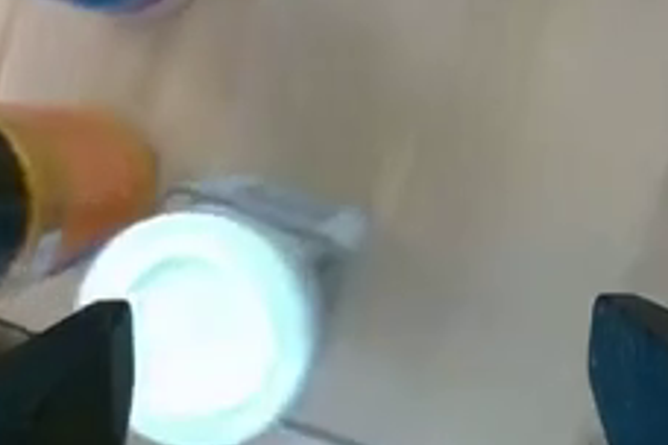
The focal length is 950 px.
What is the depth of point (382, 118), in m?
0.273
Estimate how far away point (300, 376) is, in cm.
17.2
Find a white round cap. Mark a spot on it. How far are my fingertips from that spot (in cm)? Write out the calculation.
Where the fingertips would meet: pixel (355, 337), depth ≈ 11.0 cm
White round cap: pixel (212, 279), depth ≈ 17.3 cm
Ahead = object depth - fingertip depth = 17.3 - 11.0 = 6.3 cm
Right of the fingertips ≈ -2.0 cm
Down from the fingertips ≈ 0.1 cm
Distance = sqrt(ahead^2 + right^2 + down^2) = sqrt(6.3^2 + (-2.0)^2 + 0.1^2) = 6.6 cm
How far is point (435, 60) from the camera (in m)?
0.270
